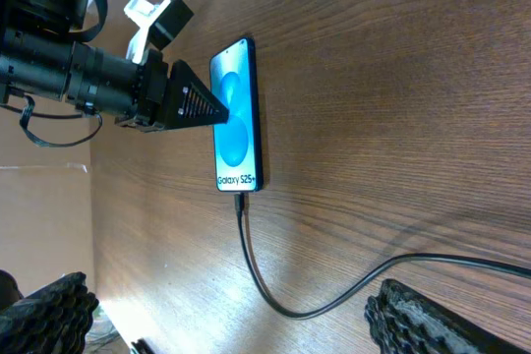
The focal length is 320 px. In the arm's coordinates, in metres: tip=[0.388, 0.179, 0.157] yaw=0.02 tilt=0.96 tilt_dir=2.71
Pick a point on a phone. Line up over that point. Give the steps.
Phone: at (232, 63)
Spot straight below the gripper: (445, 223)
Error right in the picture ≈ -0.206 m
Error up in the picture ≈ 0.140 m
Picture right, in the arm's axes = (cos(yaw), sin(yaw)) = (cos(0.02), sin(0.02)) = (1.000, 0.020)
Picture up, in the arm's axes = (-sin(yaw), cos(yaw)) = (-0.020, 1.000)
Move = error right * picture right + error up * picture up = -0.206 * (1.000, 0.020) + 0.140 * (-0.020, 1.000) = (-0.209, 0.136) m
Goal = tip + move = (0.388, 0.179) + (-0.209, 0.136) = (0.179, 0.315) m
Length of the move = sqrt((-0.209)^2 + 0.136^2) = 0.249 m
Already lined up (within 0.02 m)? 0.249 >= 0.02, so no
